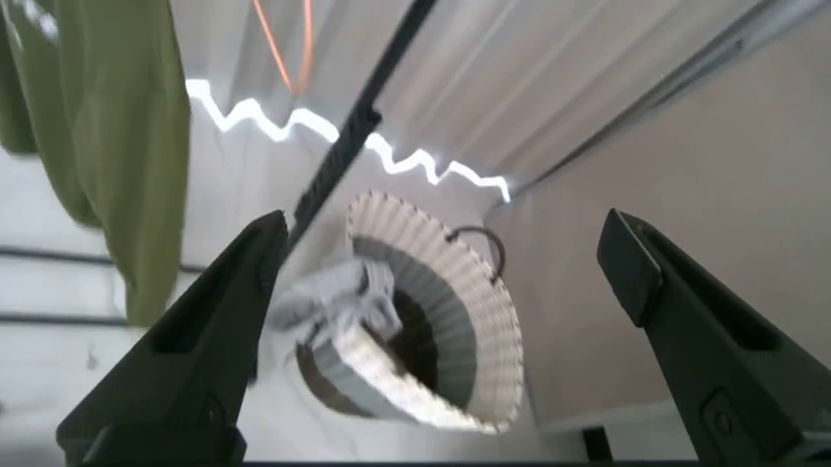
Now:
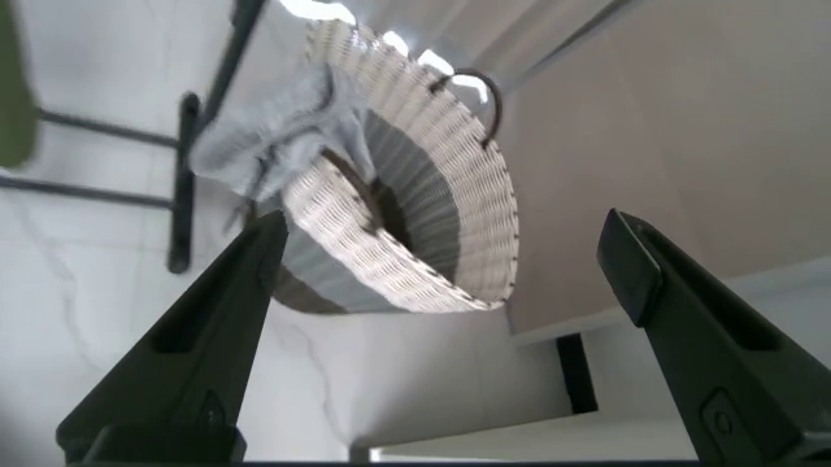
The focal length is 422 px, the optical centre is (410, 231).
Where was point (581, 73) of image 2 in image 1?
[587, 184]
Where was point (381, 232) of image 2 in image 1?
[406, 374]
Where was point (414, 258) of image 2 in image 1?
[434, 392]
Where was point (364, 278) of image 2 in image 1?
[395, 401]
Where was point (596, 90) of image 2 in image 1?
[601, 200]
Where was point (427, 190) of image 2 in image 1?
[450, 310]
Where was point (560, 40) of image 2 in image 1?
[569, 149]
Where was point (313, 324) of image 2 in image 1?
[355, 425]
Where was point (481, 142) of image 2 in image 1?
[490, 279]
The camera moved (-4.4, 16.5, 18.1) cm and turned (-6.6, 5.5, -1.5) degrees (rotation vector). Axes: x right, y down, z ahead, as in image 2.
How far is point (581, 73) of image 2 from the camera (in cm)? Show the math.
Match in image 1: (587, 184)
Lens distortion: small
Corrected for the turn = (587, 184) rotated by (6.6, -5.5, 1.5) degrees = (546, 141)
Disparity in y = 141 - 73 = 68 px
Pixels from centre = 141 - 231 = -90 px
Depth = (focal length * move down - pixels from centre * move ahead) / disparity = (422 * 16.5 - (-90) * 18.1) / 68 = (6963 - (-1629)) / 68 = 8592 / 68 = 126.4 cm
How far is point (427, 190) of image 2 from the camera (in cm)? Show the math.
Match in image 1: (450, 310)
Lens distortion: small
Corrected for the turn = (450, 310) rotated by (6.6, -5.5, 1.5) degrees = (408, 261)
Disparity in y = 261 - 190 = 71 px
Pixels from centre = 261 - 231 = 30 px
Depth = (focal length * move down - pixels from centre * move ahead) / disparity = (422 * 16.5 - 30 * 18.1) / 71 = (6963 - 543) / 71 = 6420 / 71 = 90.4 cm
